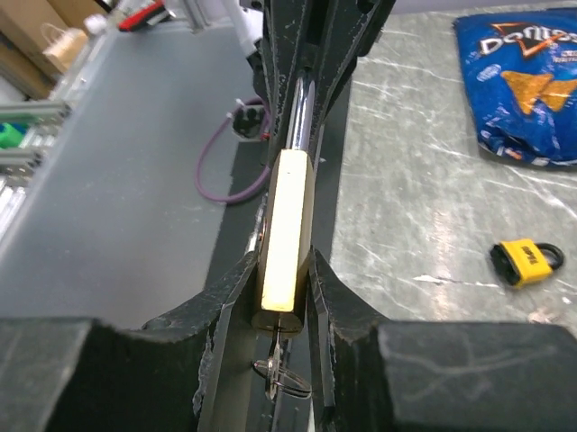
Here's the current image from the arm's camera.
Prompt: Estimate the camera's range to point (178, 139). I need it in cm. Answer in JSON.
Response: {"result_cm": 59.6}

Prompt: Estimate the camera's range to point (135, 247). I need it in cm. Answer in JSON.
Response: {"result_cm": 50.7}

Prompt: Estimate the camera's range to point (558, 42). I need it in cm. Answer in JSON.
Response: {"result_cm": 48.6}

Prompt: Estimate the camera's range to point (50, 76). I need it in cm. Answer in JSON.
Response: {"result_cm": 207.4}

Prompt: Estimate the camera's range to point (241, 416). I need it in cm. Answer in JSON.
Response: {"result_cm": 10.8}

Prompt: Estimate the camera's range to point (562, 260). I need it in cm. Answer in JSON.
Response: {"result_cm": 37.9}

